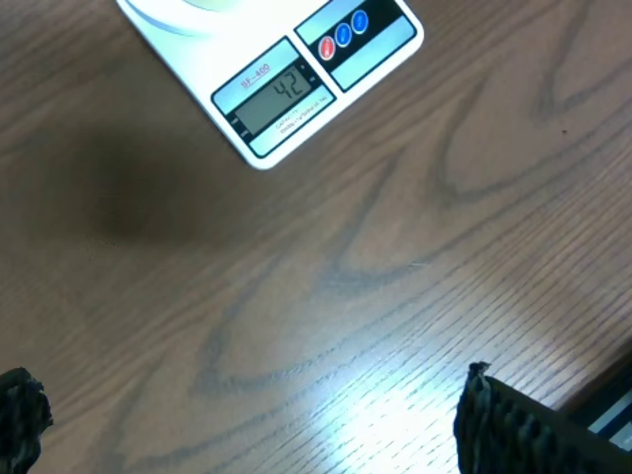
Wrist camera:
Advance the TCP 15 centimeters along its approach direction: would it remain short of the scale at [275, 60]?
yes
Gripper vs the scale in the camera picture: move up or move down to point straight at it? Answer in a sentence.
Go up to aim at the scale.
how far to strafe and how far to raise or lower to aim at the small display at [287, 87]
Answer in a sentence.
The move is 2.3 centimeters right and 3.7 centimeters up.
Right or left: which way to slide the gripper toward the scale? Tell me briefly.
Looks like right.
